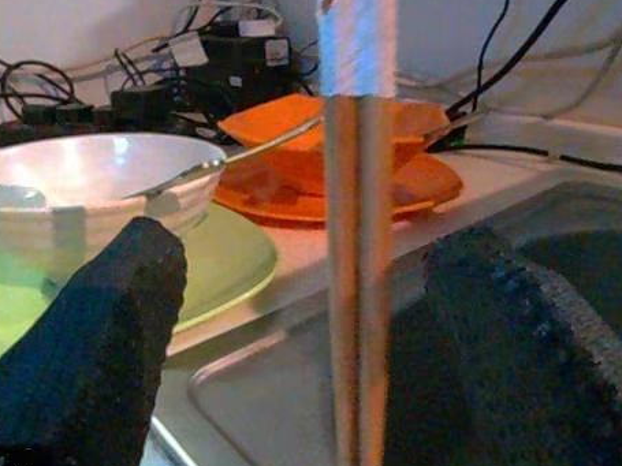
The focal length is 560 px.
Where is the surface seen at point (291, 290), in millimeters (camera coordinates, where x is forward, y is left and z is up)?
(313, 11, -32)

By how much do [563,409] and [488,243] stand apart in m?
0.032

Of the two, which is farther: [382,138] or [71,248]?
[71,248]

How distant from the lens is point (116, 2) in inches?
29.91

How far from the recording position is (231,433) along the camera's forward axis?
0.707ft

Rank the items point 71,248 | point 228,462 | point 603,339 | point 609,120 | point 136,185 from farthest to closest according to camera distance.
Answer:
point 609,120 > point 136,185 > point 71,248 > point 228,462 > point 603,339

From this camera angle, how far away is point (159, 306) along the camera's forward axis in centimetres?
9.0

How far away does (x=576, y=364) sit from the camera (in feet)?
0.220

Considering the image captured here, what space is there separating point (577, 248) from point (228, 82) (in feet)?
1.596

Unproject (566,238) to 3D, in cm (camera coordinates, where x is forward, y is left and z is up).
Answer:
(39.0, -17.6, -0.3)

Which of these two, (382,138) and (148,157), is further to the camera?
(148,157)

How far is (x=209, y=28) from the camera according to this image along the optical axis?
741 mm

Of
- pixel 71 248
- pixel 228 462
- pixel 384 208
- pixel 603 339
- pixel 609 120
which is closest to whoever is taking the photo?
pixel 603 339

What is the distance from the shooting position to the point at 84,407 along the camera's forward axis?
0.061 m

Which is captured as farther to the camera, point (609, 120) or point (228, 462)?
point (609, 120)

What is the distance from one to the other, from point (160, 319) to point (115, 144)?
303 millimetres

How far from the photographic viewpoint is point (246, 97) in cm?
71.0

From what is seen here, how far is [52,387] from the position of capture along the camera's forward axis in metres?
0.060

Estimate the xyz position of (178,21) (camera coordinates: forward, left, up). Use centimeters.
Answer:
(82.4, 20.7, 33.0)

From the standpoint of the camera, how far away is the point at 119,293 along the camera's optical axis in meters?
0.072

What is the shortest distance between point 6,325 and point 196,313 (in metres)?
0.100

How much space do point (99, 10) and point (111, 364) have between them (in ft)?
2.646

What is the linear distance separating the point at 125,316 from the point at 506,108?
0.547 meters
